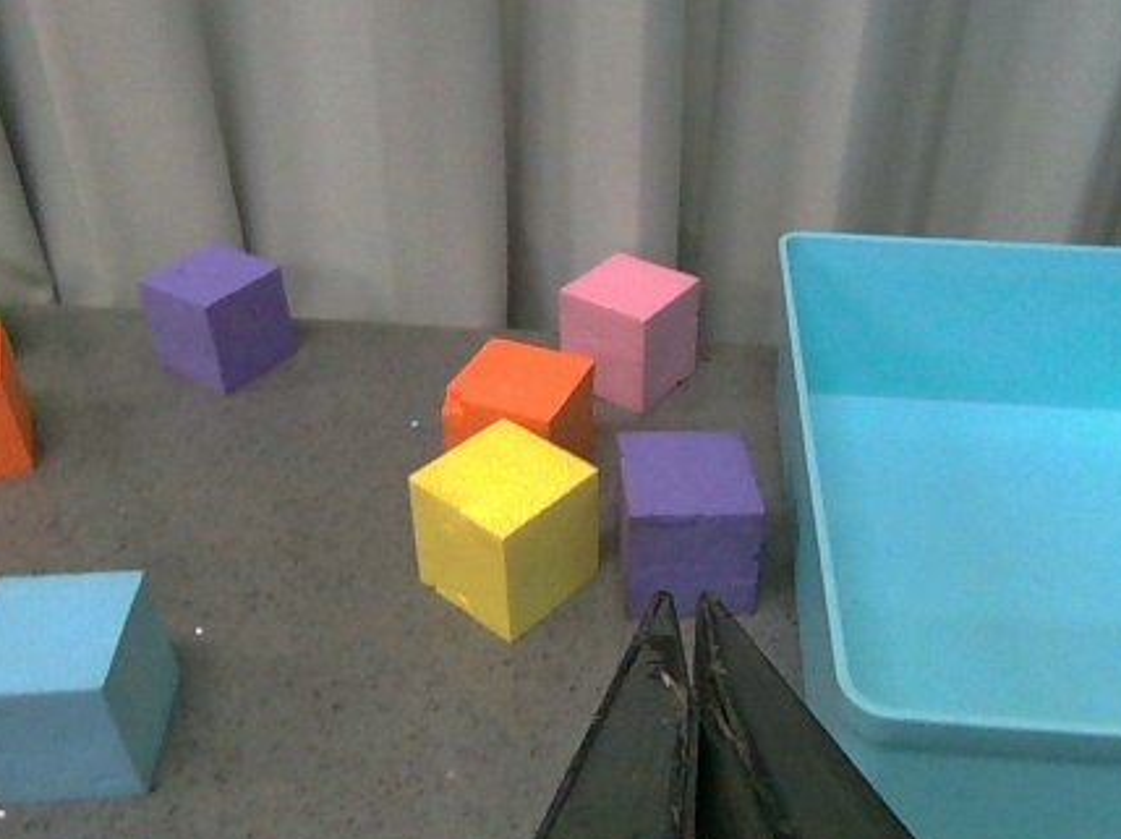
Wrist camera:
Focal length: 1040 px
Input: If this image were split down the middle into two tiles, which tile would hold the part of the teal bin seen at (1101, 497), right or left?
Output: right
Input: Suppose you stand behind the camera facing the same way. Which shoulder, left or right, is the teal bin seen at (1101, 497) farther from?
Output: left
